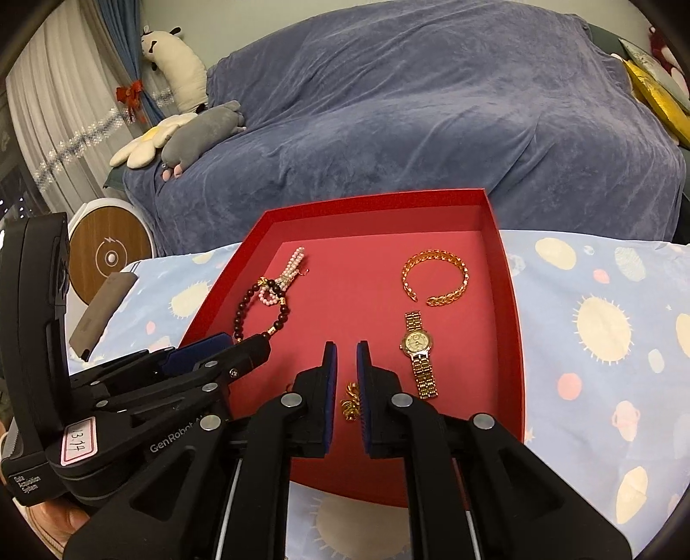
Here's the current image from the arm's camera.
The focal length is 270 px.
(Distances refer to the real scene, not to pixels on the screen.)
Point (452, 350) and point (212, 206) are 36.3 inches apart.
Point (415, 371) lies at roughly 6.6 inches from the camera.
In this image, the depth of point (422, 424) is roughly 2.6 inches.
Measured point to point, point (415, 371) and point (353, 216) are 6.7 inches apart.
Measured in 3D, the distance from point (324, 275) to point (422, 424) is 8.3 inches.
